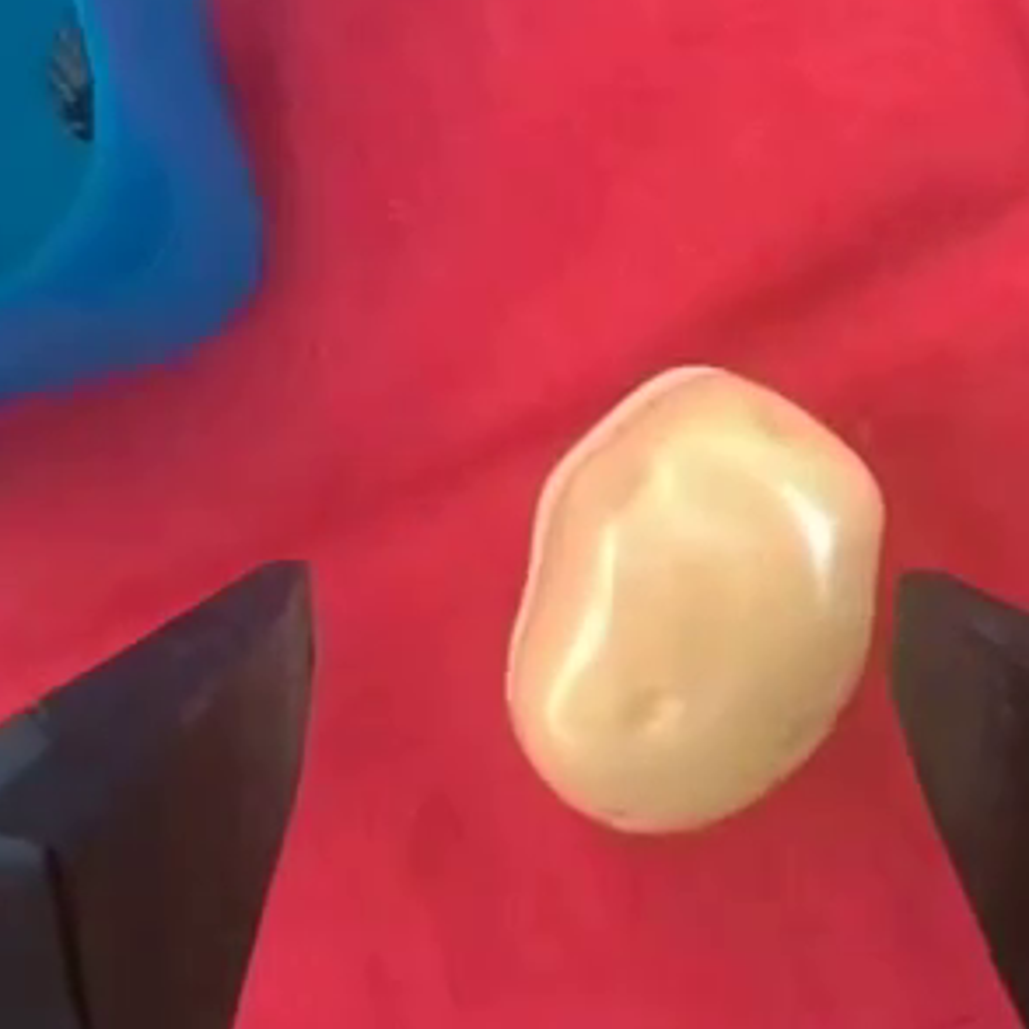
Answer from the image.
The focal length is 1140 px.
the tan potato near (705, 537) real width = 4.2 cm
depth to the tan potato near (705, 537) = 13.5 cm
